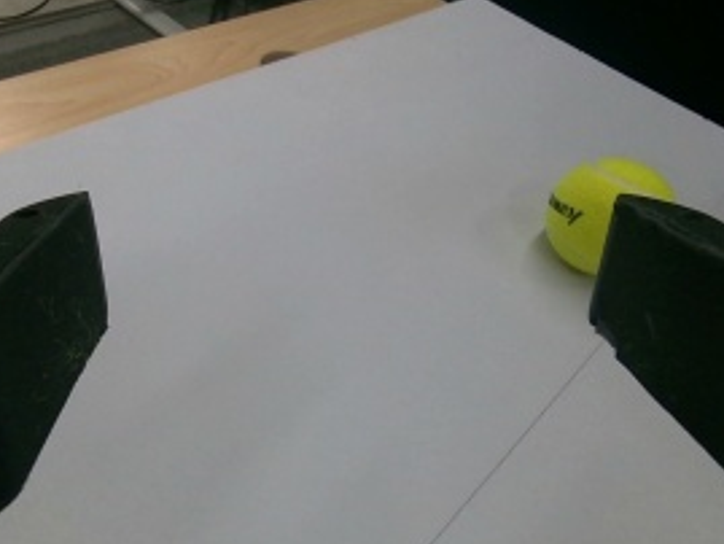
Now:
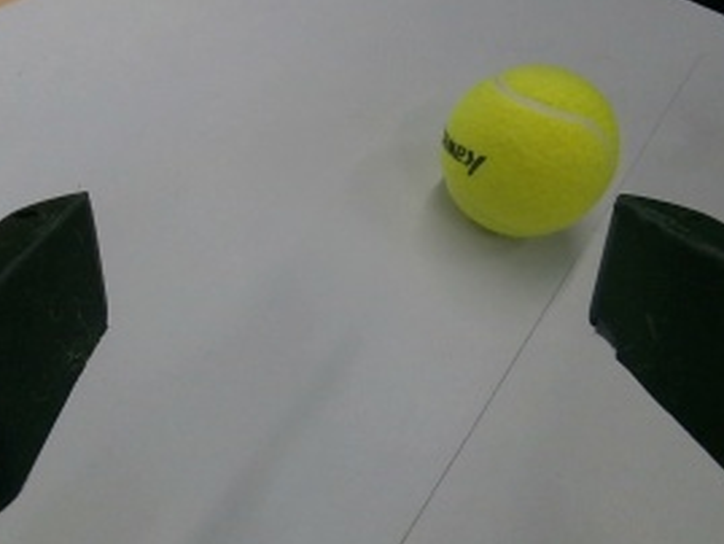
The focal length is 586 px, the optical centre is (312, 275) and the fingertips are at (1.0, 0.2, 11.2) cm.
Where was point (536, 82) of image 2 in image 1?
[622, 167]
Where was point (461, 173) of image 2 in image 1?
[562, 223]
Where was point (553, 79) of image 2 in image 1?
[634, 167]
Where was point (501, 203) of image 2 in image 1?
[590, 246]
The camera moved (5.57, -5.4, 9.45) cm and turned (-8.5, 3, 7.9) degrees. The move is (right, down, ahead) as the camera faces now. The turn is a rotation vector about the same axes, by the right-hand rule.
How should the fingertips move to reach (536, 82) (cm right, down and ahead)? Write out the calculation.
In image 1: (622, 167)
Lens distortion: small
Without the rotation = (622, 167) rotated by (8.5, -3, -7.9) degrees = (573, 37)
Parallax in y = 37 - 82 = -45 px
Pixels from centre = 37 - 275 = -238 px
Depth = (focal length * move down - pixels from centre * move ahead) / parallax = (586 * (-5.4) - (-238) * 9.45) / (-45) = (-3164.4 - (-2249.1)) / (-45) = -915.3 / (-45) = 20.3 cm
Right of the camera = (x - centre x) * depth / focal length = (536 - 312) * 20.3 / 586 = 7.8 cm
Down from the camera = (y - centre y) * depth / focal length = (82 - 275) * 20.3 / 586 = -6.7 cm
From the fingertips = (right, down, depth) - fingertips = (7.8, -6.7, 20.3) - (1.0, 0.2, 11.2) = (6.8, -6.9, 9.1) cm
Would the fingertips close on that exact spot? no
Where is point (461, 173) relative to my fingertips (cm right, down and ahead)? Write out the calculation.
In image 1: (562, 223)
Lens distortion: small
Without the rotation = (562, 223) rotated by (8.5, -3, -7.9) degrees = (518, 103)
Parallax in y = 103 - 173 = -70 px
Pixels from centre = 103 - 275 = -172 px
Depth = (focal length * move down - pixels from centre * move ahead) / parallax = (586 * (-5.4) - (-172) * 9.45) / (-70) = (-3164.4 - (-1625.4)) / (-70) = -1539 / (-70) = 22.0 cm
Right of the camera = (x - centre x) * depth / focal length = (461 - 312) * 22.0 / 586 = 5.6 cm
Down from the camera = (y - centre y) * depth / focal length = (173 - 275) * 22.0 / 586 = -3.8 cm
From the fingertips = (right, down, depth) - fingertips = (5.6, -3.8, 22.0) - (1.0, 0.2, 11.2) = (4.6, -4.0, 10.8) cm
Would the fingertips close on that exact spot? no
